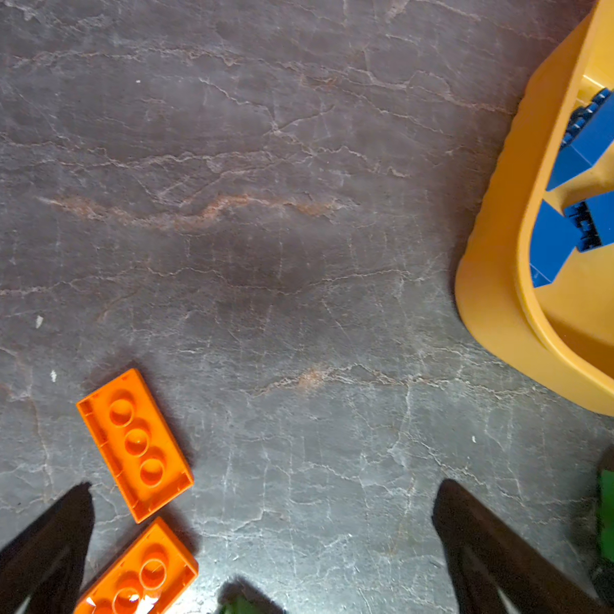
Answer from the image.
Prompt: Using the long orange lego near 130,429 as the anchor, say whether the blue brick near 587,146 is right or left of it in the image.
Response: right

Prompt: Is the long orange lego near 130,429 narrow enough to go between the gripper's fingers at their full opening of 1.7 cm? (Y/N)
Response: N

Prompt: Moving the blue brick near 587,146 toward the long orange lego near 130,429: up or down, as seen in the picture?
Response: down

